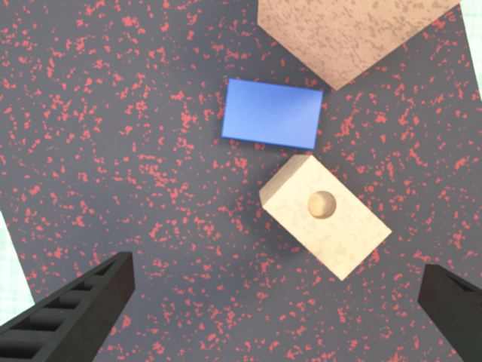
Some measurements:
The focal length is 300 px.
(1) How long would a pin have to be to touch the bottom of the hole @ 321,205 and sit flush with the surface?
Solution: 1.0 centimeters
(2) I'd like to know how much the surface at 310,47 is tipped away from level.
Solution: 90°
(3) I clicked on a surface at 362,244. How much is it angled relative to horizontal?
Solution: 0°
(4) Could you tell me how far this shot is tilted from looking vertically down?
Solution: 6°
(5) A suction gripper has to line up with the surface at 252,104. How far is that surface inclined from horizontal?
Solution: 0°
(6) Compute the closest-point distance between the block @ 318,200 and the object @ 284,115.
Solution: 0.5 centimeters
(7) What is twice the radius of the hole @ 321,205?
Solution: 1.6 centimeters
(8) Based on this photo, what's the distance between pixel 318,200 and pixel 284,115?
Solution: 6.3 centimeters
